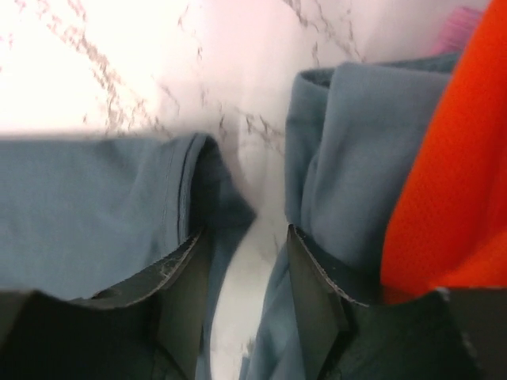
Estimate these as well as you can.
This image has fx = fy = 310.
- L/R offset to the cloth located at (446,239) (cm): right by 5.9
